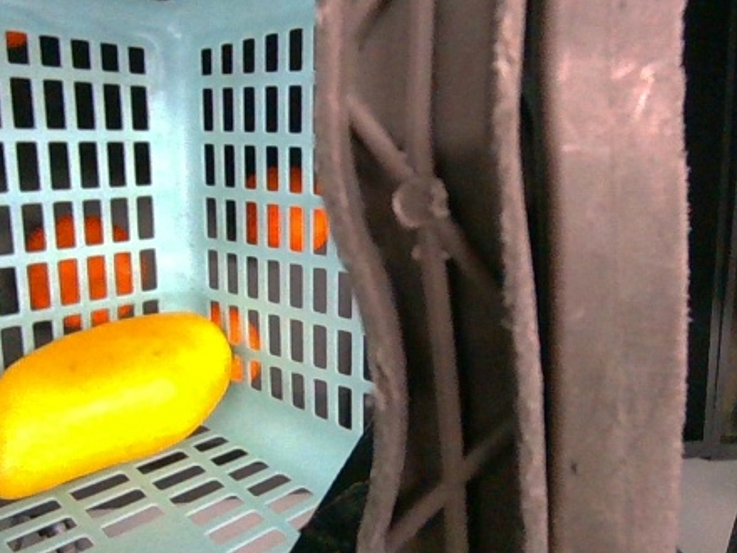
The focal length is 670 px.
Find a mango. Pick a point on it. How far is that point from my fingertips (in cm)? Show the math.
Where the fingertips would meet: pixel (463, 424), depth ≈ 10.2 cm
Mango: pixel (101, 401), depth ≈ 27.7 cm
Forward = object depth - fingertip depth = 27.7 - 10.2 = 17.5 cm
Right of the fingertips ≈ -13.5 cm
Down from the fingertips ≈ 2.8 cm
Straight-line distance = sqrt(forward^2 + right^2 + down^2) = sqrt(17.5^2 + (-13.5)^2 + 2.8^2) = 22.3 cm
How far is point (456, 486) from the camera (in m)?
0.07
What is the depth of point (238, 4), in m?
0.29
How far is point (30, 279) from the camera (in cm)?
29.5
